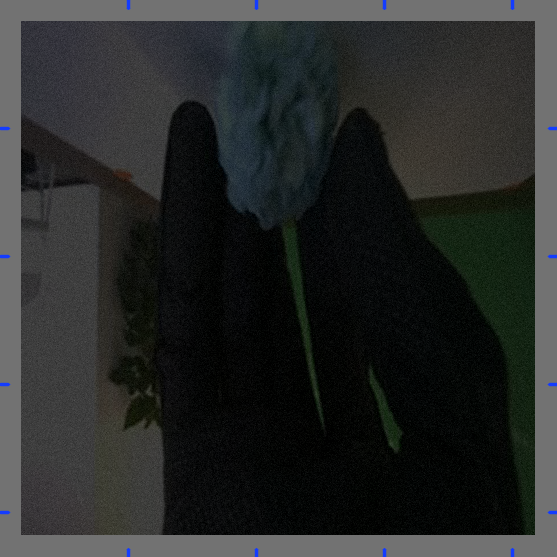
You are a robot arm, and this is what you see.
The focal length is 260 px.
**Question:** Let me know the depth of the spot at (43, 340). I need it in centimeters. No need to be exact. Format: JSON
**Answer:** {"value_cm": 253}

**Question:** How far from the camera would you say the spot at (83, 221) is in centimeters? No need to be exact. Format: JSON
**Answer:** {"value_cm": 260}

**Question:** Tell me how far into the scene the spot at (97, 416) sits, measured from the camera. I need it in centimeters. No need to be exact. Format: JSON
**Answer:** {"value_cm": 253}

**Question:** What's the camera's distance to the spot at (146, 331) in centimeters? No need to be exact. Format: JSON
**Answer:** {"value_cm": 280}

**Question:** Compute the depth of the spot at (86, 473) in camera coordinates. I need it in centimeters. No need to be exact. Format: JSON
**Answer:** {"value_cm": 246}

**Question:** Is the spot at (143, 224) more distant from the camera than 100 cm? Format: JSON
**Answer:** {"value": true}

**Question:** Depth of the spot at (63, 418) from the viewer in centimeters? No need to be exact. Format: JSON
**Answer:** {"value_cm": 249}

